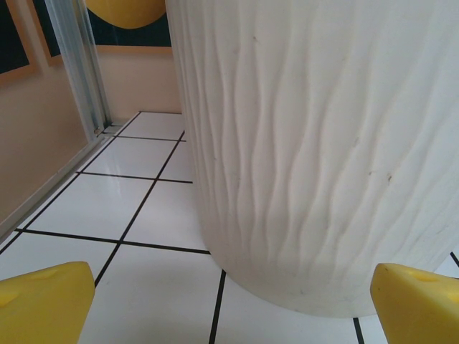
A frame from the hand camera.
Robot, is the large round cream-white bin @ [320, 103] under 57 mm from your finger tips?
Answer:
No.
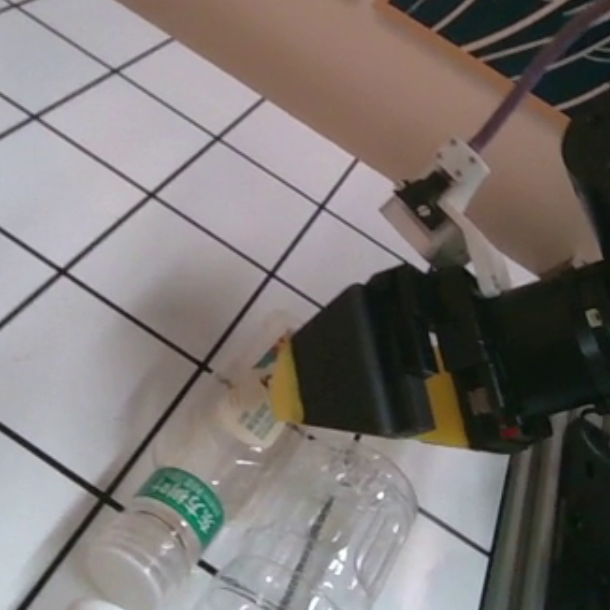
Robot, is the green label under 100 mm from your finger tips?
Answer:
No.
